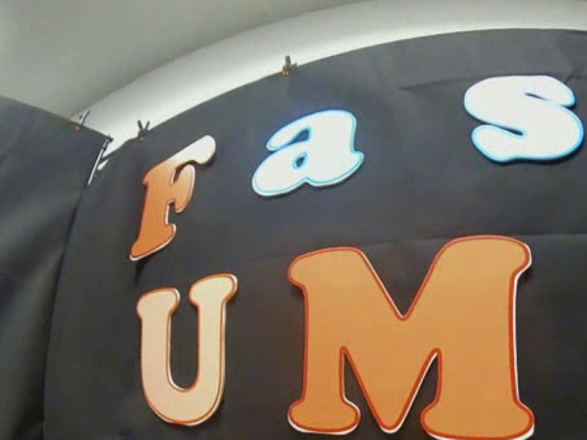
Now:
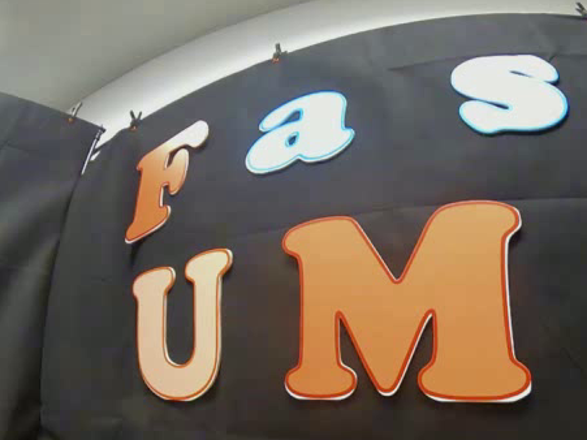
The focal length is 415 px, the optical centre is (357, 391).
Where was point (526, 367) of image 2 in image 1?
[529, 409]
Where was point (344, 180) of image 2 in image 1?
[352, 206]
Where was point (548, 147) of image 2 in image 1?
[562, 177]
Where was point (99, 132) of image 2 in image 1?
[106, 141]
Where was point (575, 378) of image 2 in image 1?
[578, 420]
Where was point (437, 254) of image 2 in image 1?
[445, 291]
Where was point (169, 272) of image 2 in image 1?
[174, 294]
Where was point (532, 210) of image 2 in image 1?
[543, 246]
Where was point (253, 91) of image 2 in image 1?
[261, 105]
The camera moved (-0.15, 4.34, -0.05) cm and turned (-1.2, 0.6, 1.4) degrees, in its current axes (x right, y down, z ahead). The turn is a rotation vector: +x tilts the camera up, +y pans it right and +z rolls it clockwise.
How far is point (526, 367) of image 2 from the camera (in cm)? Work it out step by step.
In image 1: (529, 409)
Lens distortion: too large to triangulate
Estimated depth: about 47.6 cm
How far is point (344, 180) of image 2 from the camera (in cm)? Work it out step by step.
In image 1: (352, 206)
Lens distortion: too large to triangulate
Estimated depth: about 57.2 cm
